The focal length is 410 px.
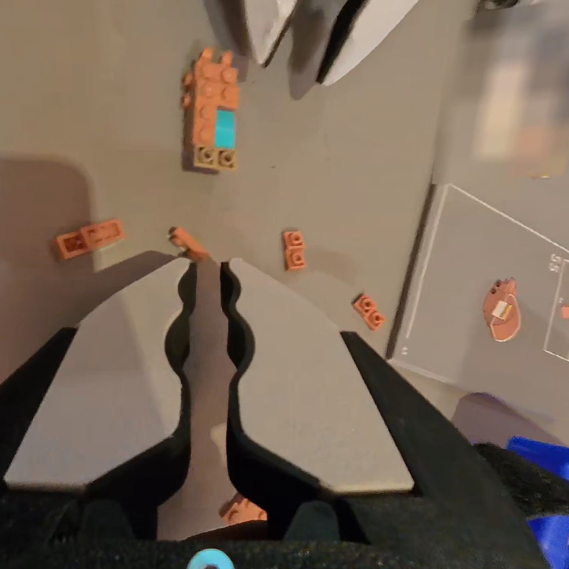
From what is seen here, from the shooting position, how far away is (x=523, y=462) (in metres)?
0.120

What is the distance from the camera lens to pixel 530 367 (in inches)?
9.91

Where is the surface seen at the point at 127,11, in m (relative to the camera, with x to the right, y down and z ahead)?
(-0.062, -0.106, 0.153)

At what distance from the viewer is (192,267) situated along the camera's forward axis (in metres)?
0.116

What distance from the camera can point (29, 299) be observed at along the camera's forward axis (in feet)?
0.431

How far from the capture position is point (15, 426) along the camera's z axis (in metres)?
0.064

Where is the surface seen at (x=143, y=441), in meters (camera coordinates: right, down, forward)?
(-0.024, 0.027, 0.066)

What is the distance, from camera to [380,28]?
0.522 feet

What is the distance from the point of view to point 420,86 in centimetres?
22.4

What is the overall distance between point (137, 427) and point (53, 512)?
0.060 feet

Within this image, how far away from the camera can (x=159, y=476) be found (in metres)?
0.067

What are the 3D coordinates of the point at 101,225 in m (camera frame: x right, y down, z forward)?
(-0.068, -0.021, 0.140)

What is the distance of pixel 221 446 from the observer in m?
0.165
